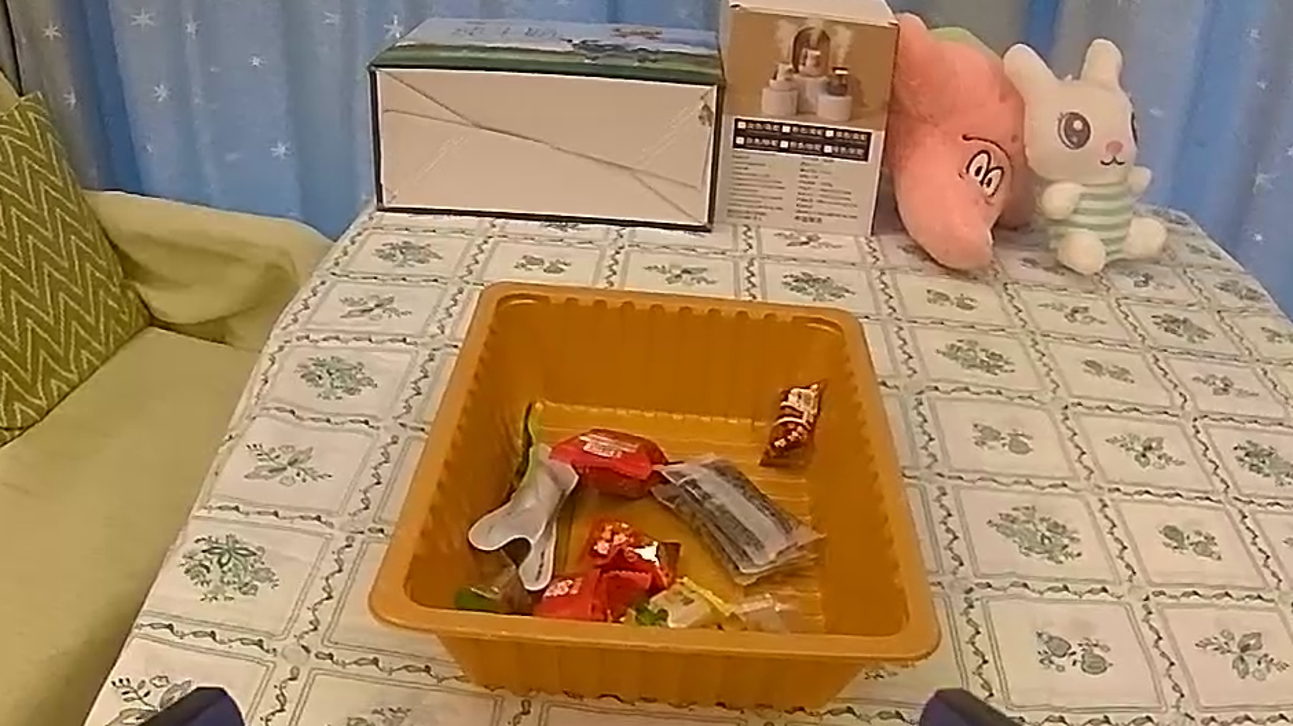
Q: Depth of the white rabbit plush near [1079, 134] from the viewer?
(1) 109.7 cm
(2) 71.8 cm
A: (2)
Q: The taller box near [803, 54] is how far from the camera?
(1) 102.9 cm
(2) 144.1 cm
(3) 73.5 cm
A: (3)
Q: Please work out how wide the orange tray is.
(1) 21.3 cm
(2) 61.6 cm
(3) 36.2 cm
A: (1)
